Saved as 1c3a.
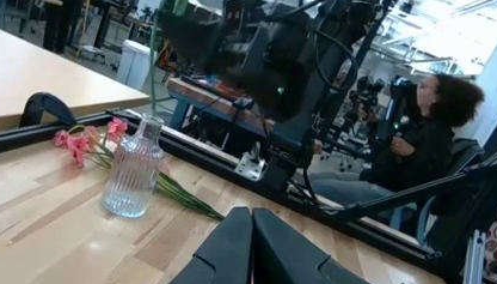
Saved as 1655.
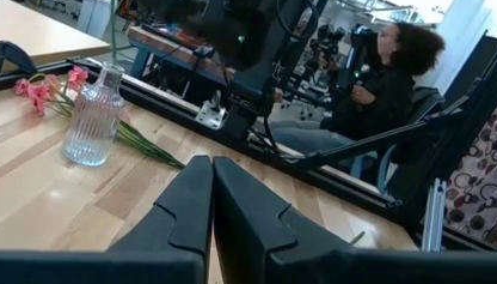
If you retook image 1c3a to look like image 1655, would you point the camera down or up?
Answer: down
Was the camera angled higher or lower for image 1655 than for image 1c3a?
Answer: lower
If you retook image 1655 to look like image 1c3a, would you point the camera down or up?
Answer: up
